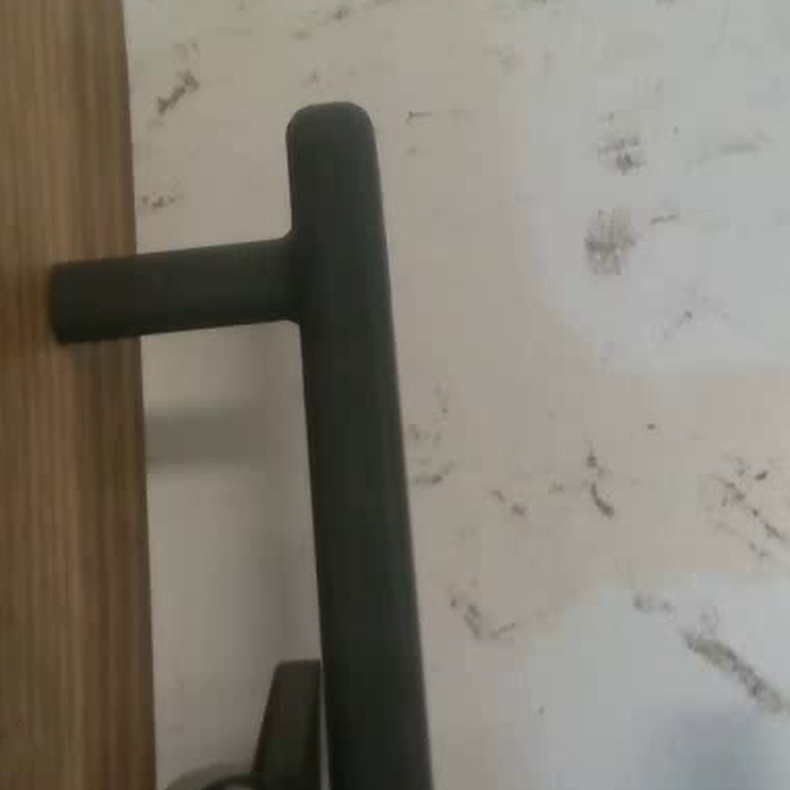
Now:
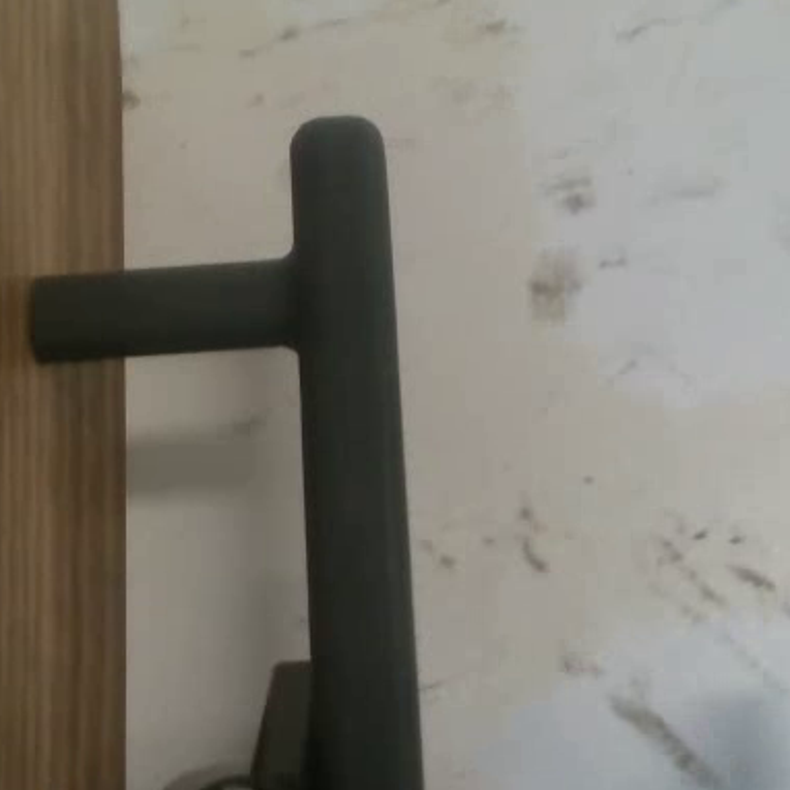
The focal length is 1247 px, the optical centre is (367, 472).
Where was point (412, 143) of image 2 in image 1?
[465, 112]
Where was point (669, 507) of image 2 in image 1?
[730, 450]
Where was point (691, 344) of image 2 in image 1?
[745, 293]
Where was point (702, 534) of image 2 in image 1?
[763, 474]
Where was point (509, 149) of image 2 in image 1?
[559, 114]
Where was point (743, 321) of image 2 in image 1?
out of view
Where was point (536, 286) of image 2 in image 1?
[591, 244]
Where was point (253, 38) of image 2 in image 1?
[306, 18]
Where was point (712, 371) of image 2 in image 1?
[766, 317]
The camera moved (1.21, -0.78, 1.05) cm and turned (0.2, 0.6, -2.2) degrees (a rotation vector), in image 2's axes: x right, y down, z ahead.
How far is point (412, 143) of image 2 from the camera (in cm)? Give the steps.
In image 1: (465, 112)
Lens distortion: small
Without the rotation = (465, 112) rotated by (-0.2, -0.6, 2.2) degrees = (465, 121)
Disparity in x = 465 - 412 = 53 px
Pixels from centre = 465 - 367 = 98 px
Depth = (focal length * move right - pixels from centre * move ahead) / disparity = (1247 * 1.21 - 98 * 1.05) / 53 = (1508.87 - 102.9) / 53 = 1405.97 / 53 = 26.5 cm
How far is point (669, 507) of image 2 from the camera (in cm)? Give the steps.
In image 1: (730, 450)
Lens distortion: small
Without the rotation = (730, 450) rotated by (-0.2, -0.6, 2.2) degrees = (716, 468)
Disparity in x = 716 - 669 = 47 px
Pixels from centre = 716 - 367 = 349 px
Depth = (focal length * move right - pixels from centre * move ahead) / disparity = (1247 * 1.21 - 349 * 1.05) / 47 = (1508.87 - 366.45) / 47 = 1142.42 / 47 = 24.3 cm
